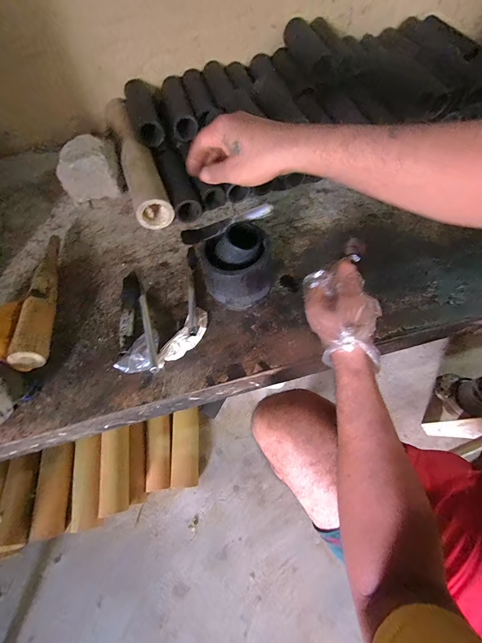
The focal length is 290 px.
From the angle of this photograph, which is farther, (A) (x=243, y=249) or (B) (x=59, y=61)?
(B) (x=59, y=61)

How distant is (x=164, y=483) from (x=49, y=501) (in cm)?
29.5

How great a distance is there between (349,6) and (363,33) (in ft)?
0.254

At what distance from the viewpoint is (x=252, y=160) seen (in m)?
0.294

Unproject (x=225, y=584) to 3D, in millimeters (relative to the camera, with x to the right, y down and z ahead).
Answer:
(-40, 672, 733)

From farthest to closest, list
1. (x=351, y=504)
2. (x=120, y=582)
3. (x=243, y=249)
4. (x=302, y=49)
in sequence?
(x=120, y=582), (x=302, y=49), (x=243, y=249), (x=351, y=504)

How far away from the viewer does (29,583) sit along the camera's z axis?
2.446 ft

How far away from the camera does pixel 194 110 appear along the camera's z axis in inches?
24.95

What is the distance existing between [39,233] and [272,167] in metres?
0.567

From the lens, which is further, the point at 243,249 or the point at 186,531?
the point at 186,531

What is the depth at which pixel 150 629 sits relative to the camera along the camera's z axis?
70.3 cm

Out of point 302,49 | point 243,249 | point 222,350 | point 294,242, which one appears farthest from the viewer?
point 302,49

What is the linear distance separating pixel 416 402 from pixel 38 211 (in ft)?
3.897

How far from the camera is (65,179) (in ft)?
1.989

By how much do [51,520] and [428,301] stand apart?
3.246 ft

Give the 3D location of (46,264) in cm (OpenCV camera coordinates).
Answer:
(-35.3, -10.3, 51.9)

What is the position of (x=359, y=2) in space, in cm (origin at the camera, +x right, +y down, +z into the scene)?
(27.5, -73.7, 66.3)

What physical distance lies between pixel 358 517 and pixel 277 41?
947 millimetres

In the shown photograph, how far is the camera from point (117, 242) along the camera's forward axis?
0.594 meters

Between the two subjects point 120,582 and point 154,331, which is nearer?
point 154,331

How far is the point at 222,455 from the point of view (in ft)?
2.845

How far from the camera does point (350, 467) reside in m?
0.309

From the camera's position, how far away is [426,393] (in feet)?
3.063
